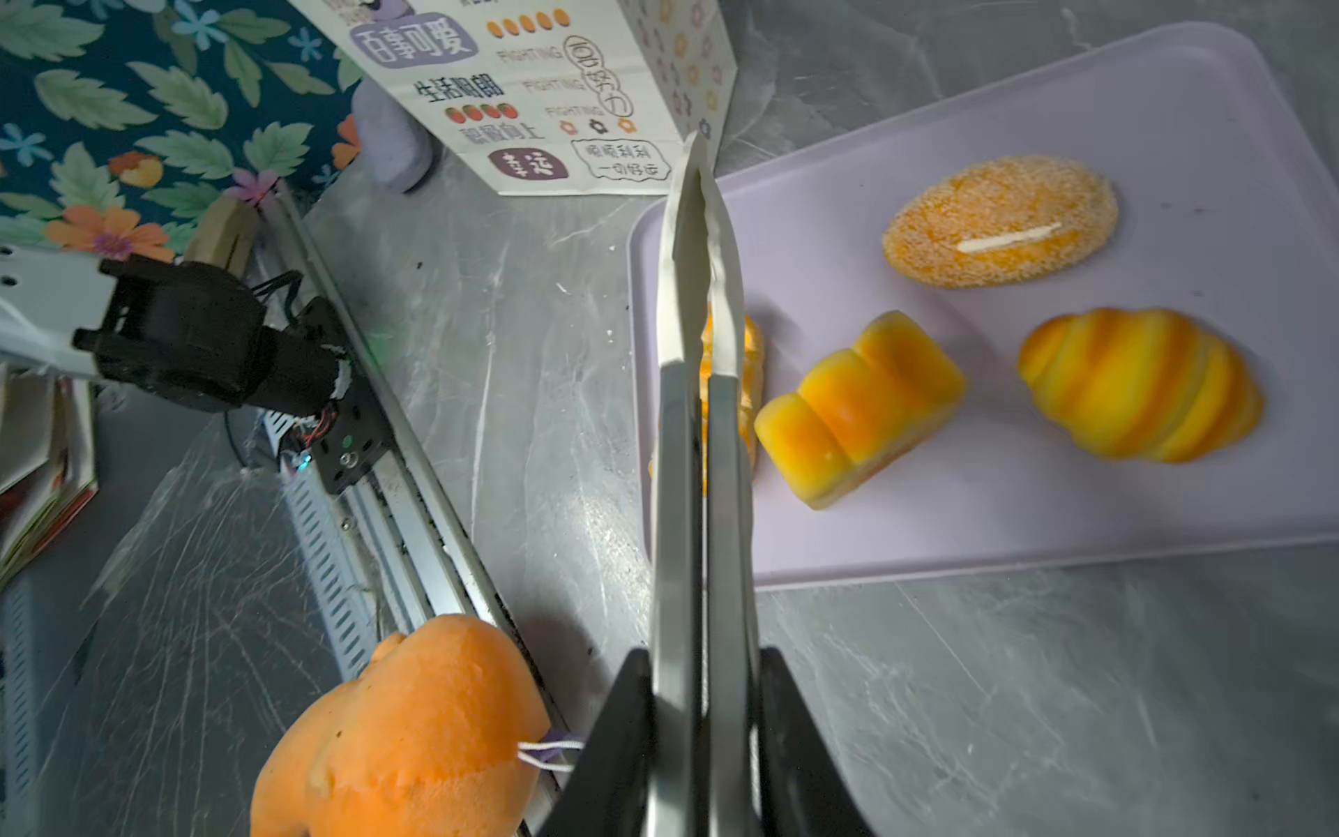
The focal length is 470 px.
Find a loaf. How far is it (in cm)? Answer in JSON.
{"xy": [858, 410], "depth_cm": 21.3}
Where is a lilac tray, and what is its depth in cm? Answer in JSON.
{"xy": [1160, 508], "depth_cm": 22.7}
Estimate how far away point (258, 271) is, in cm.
52.6
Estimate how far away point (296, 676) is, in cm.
36.3
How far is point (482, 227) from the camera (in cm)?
43.5
